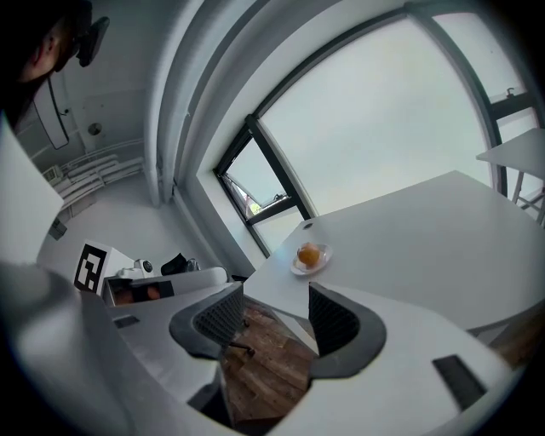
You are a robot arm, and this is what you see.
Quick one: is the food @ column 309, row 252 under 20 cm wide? yep
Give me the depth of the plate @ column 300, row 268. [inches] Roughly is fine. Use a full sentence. The range from the camera to the plate @ column 300, row 268 is 16 in.
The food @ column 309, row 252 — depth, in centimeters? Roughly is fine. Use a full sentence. The depth of the food @ column 309, row 252 is 37 cm.
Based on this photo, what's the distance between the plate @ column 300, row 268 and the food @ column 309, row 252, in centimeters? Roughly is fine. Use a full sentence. Going straight from the plate @ column 300, row 268 to the food @ column 309, row 252 covers 7 cm.
